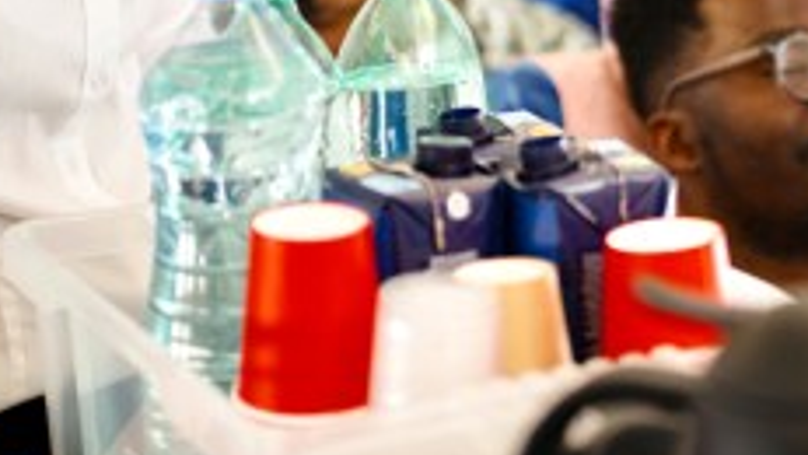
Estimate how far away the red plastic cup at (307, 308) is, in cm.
119.6
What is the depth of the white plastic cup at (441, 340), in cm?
118.3
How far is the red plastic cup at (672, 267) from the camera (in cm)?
123.9
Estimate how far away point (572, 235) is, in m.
1.312
